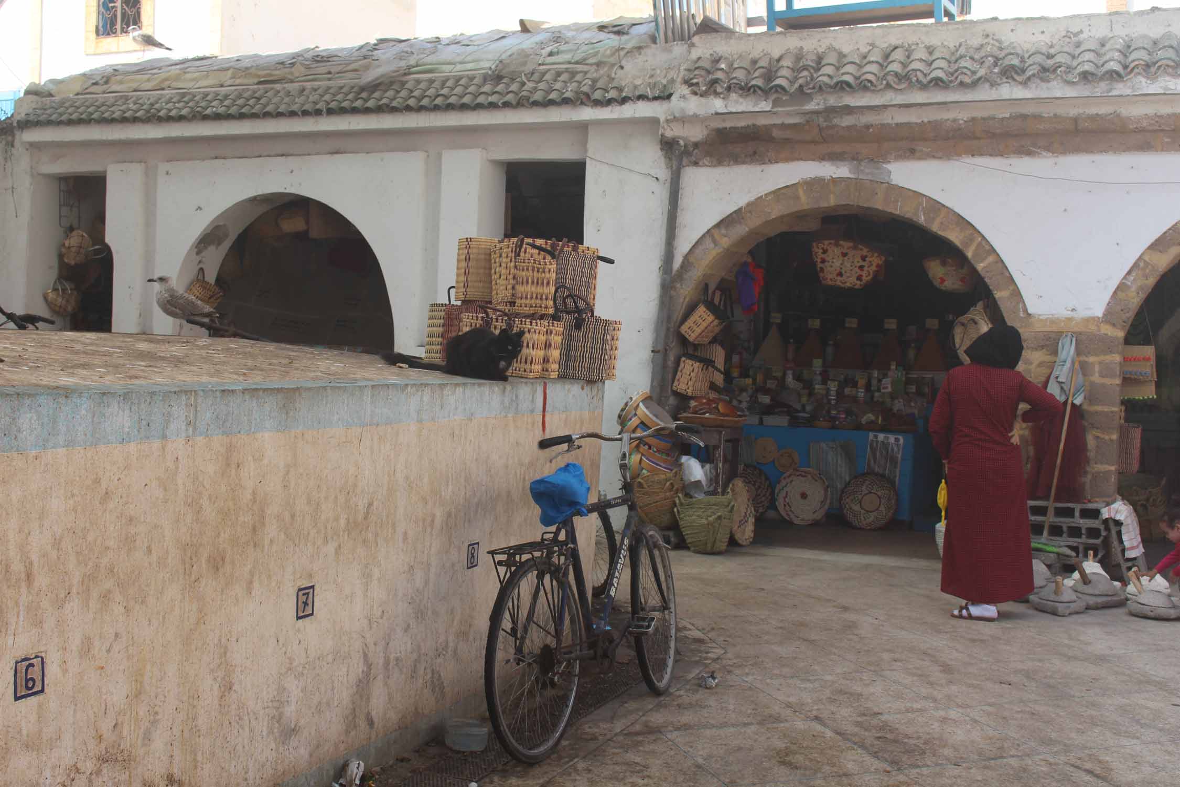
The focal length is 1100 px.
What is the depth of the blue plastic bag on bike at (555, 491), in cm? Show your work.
Edges: (534, 502), (589, 482)
Physical size ≈ 21.4 cm
Size in the image = √((589 − 534)² + (502 − 482)²) = 59 px
Depth = focal length × physical size / size in the image = 1100 × 21.4 / 59 = 399.0 cm
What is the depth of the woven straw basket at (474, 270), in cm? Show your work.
Edges: (477, 237), (472, 301)
Physical size ≈ 33.9 cm
Size in the image = √((477 − 472)² + (301 − 237)²) = 64 px
Depth = focal length × physical size / size in the image = 1100 × 33.9 / 64 = 582.7 cm
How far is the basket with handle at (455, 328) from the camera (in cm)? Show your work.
Edges: (479, 301), (439, 353)
Physical size ≈ 32.2 cm
Size in the image = √((479 − 439)² + (353 − 301)²) = 66 px
Depth = focal length × physical size / size in the image = 1100 × 32.2 / 66 = 536.7 cm
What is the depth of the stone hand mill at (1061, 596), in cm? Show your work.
Edges: (1054, 577), (1085, 610)
Physical size ≈ 27.0 cm
Size in the image = √((1085 − 1054)² + (610 − 577)²) = 45 px
Depth = focal length × physical size / size in the image = 1100 × 27.0 / 45 = 660.0 cm
